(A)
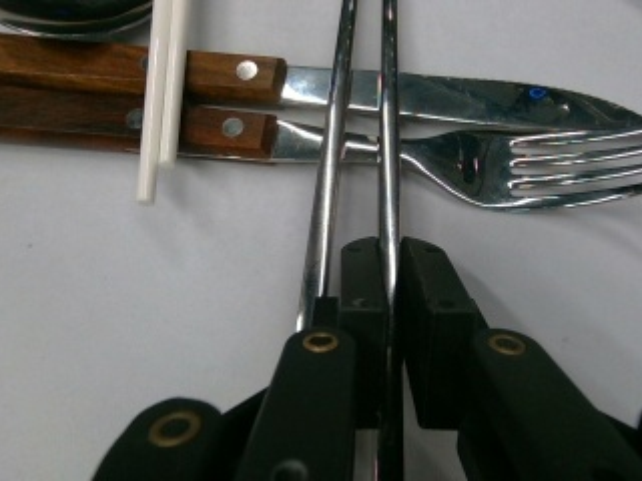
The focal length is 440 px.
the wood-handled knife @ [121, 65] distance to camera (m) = 0.124
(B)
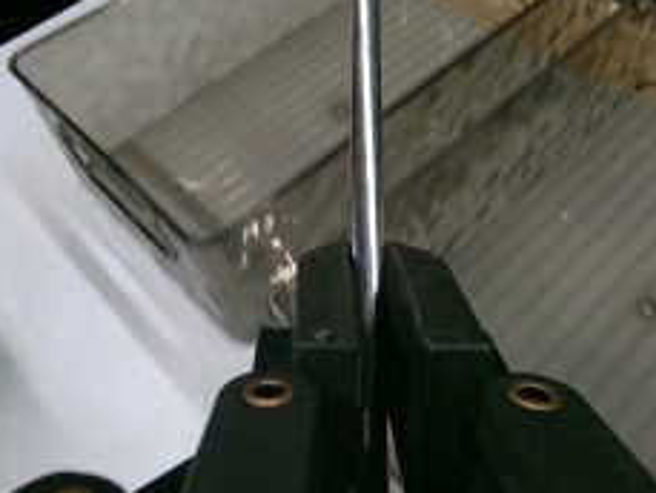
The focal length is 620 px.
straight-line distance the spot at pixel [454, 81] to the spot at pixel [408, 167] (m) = 0.039
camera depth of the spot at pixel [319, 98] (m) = 0.348
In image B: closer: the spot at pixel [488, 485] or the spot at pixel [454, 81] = spot at pixel [488, 485]
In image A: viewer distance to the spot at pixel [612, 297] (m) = 0.106
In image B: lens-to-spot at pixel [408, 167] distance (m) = 0.267
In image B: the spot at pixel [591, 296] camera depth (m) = 0.264
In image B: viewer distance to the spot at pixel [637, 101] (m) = 0.328
